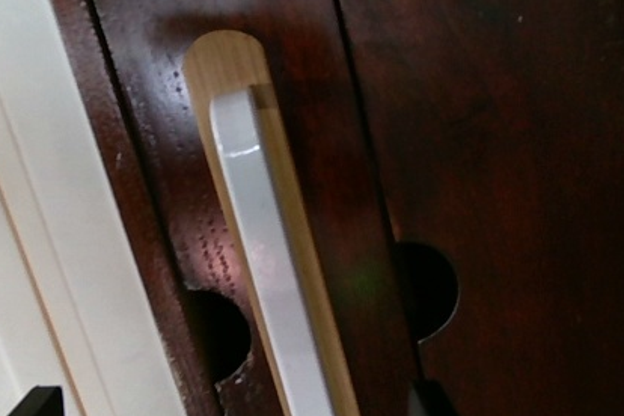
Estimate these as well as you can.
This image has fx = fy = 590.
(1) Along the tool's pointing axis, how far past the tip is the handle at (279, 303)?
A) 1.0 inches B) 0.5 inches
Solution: A
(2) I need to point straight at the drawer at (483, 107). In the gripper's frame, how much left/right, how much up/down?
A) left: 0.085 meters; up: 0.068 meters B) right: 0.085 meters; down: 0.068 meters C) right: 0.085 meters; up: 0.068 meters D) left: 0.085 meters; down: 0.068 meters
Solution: C
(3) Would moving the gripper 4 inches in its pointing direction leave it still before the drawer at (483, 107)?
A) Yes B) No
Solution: B
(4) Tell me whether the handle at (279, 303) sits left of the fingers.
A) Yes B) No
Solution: B
